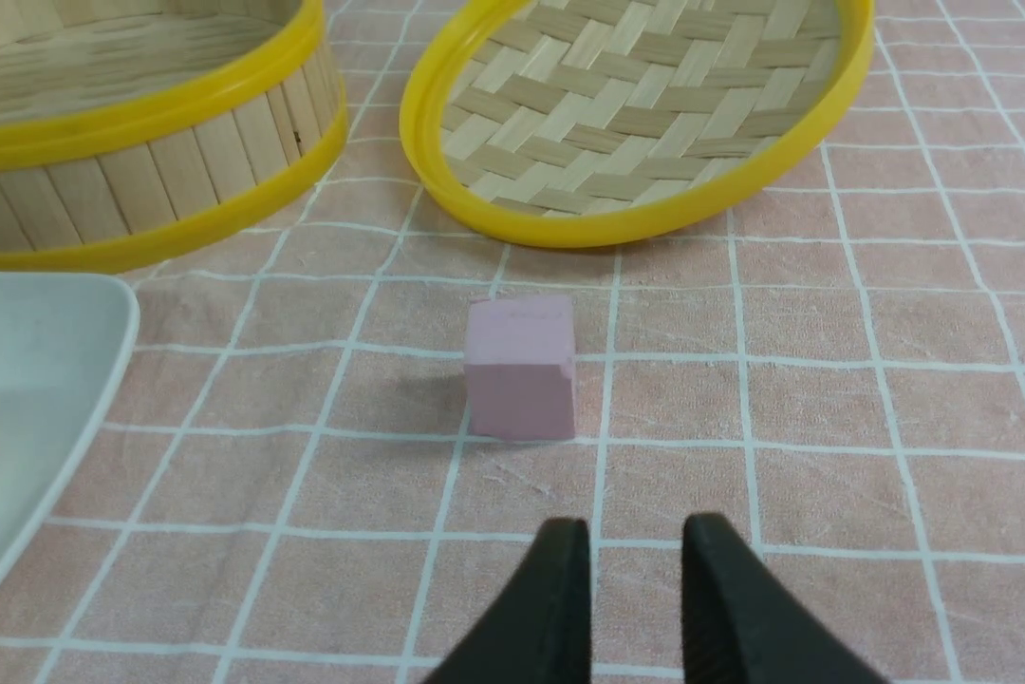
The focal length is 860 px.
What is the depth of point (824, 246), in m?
0.366
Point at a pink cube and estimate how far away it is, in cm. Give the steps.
Location: (518, 329)
Endpoints: (519, 297), (520, 440)
Span in the image = √((520 − 519)² + (440 − 297)²) = 143 px
Actual span ≈ 4.8 cm
Depth = focal length × actual span ÷ span in the image = 860 × 4.8 ÷ 143 = 28.9 cm
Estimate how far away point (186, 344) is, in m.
0.329
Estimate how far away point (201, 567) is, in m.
0.257
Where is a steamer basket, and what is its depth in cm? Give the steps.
Location: (606, 115)
Endpoints: (400, 123), (834, 123)
Span in the image = 834 − 400 = 434 px
Actual span ≈ 20.6 cm
Depth = focal length × actual span ÷ span in the image = 860 × 20.6 ÷ 434 = 40.8 cm
